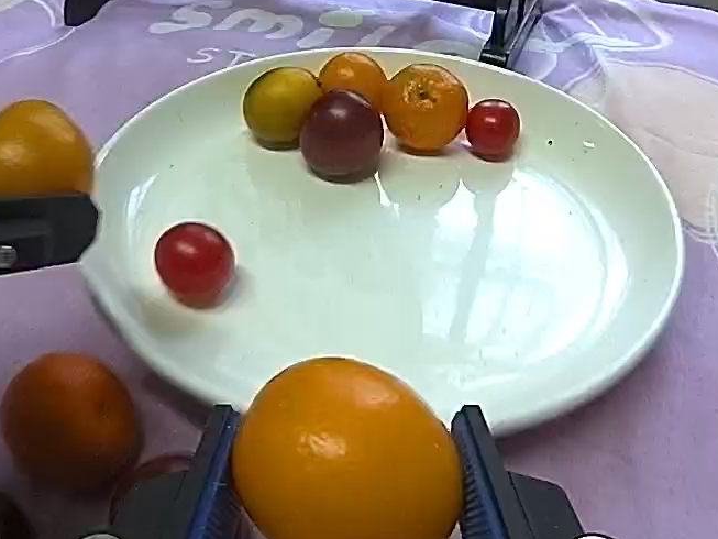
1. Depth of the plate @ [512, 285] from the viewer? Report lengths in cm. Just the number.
27.2
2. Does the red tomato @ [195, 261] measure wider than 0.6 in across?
yes
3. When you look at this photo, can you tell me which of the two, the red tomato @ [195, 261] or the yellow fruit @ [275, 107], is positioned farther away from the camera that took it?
yellow fruit
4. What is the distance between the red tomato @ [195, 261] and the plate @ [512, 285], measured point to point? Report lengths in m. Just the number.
0.127
